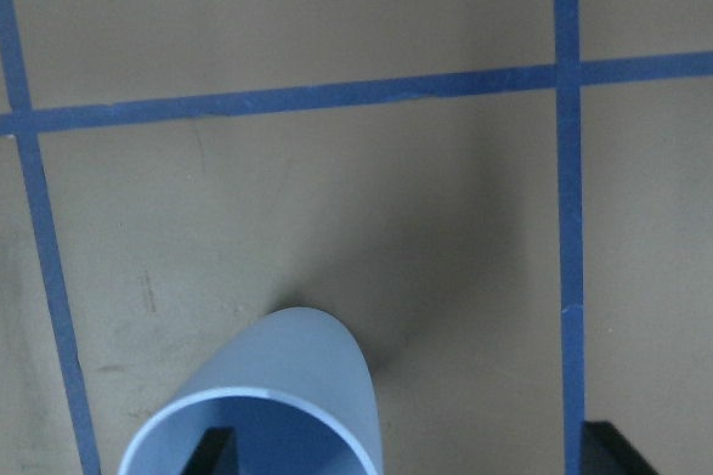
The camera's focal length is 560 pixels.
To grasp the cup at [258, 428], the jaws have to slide left.
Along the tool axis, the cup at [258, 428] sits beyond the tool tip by 76mm.
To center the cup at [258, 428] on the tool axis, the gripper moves 57mm left and 34mm down.
